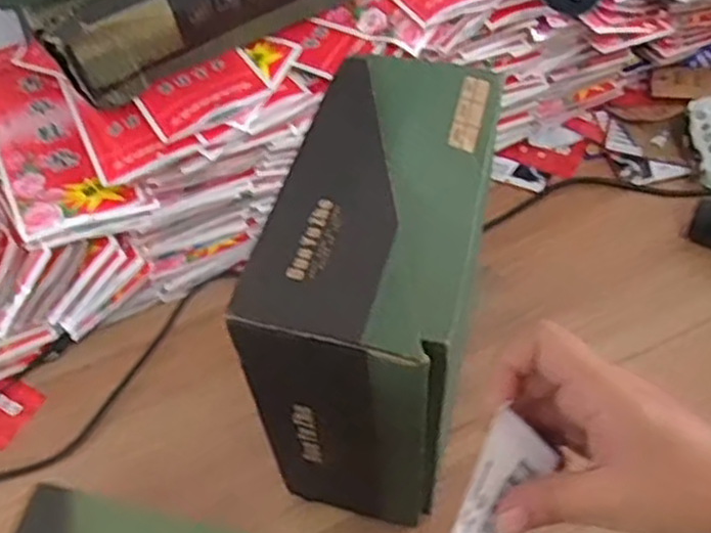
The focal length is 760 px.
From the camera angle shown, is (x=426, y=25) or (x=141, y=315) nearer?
(x=426, y=25)

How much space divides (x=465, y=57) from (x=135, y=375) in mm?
483

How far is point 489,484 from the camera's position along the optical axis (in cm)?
33.5

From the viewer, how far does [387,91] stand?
1.878ft

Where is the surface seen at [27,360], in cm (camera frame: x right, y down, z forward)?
(-35.9, 10.3, 82.4)

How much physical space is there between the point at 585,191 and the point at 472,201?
1.428 feet

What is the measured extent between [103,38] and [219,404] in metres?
0.36

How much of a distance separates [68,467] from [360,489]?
290mm

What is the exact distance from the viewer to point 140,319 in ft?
2.80

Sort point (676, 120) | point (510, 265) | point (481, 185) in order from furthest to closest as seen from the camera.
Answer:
point (676, 120), point (510, 265), point (481, 185)

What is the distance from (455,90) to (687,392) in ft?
1.42

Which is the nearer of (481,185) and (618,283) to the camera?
(481,185)

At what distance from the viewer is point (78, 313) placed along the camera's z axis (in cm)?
80.8

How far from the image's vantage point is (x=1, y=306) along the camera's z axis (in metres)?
0.76

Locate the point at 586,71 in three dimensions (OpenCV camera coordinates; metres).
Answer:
(0.276, -0.233, 0.917)

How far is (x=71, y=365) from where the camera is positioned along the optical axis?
0.82 m

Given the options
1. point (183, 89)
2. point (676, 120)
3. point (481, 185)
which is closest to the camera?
point (481, 185)

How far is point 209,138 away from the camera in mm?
725

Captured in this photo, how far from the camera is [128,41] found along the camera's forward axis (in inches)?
26.56

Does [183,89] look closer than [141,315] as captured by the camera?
Yes

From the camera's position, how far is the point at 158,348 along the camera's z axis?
833 millimetres

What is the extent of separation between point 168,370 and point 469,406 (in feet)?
1.03

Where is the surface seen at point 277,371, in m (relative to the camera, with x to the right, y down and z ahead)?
(-0.053, 0.072, 0.519)
